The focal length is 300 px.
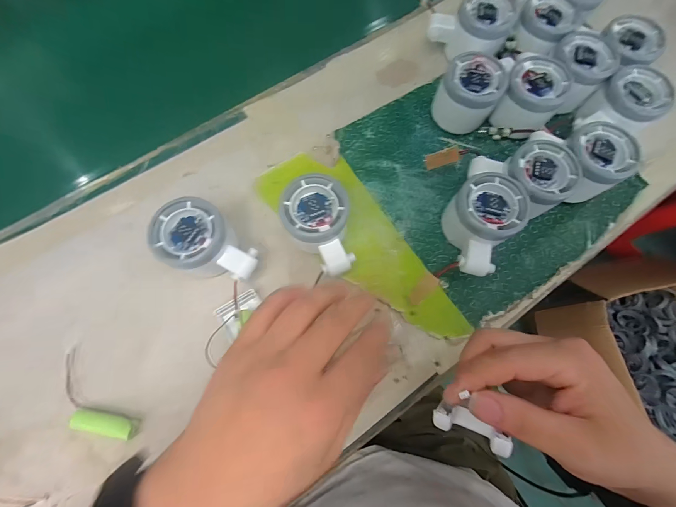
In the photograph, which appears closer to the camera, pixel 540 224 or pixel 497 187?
pixel 497 187

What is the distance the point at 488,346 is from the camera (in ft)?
0.589

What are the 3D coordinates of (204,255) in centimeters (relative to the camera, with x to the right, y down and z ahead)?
(-10.5, 0.2, 23.6)

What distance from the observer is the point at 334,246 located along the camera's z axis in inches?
10.00

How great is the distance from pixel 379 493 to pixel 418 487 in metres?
0.038

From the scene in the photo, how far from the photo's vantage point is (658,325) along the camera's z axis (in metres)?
0.918

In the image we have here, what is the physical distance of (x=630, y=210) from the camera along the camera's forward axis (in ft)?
1.009

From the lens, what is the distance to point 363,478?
30.2 cm

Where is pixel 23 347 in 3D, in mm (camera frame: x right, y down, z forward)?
(-273, 82, 262)

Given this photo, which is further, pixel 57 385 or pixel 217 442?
pixel 57 385

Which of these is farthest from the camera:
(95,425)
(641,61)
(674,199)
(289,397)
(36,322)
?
(674,199)

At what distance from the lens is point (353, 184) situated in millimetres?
306

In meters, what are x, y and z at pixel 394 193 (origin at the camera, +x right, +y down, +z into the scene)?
(0.058, -0.062, 0.307)

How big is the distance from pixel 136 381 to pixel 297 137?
0.270 metres

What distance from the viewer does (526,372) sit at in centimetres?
15.7

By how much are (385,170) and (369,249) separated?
8.8 centimetres

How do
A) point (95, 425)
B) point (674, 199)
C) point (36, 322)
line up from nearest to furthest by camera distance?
1. point (95, 425)
2. point (36, 322)
3. point (674, 199)

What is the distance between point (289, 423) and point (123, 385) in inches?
8.05

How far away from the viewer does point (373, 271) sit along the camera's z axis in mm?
283

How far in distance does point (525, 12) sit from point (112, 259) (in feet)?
1.588

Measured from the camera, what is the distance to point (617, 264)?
1107 mm

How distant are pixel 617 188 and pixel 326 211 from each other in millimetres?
307

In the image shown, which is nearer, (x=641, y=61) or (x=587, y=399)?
(x=587, y=399)
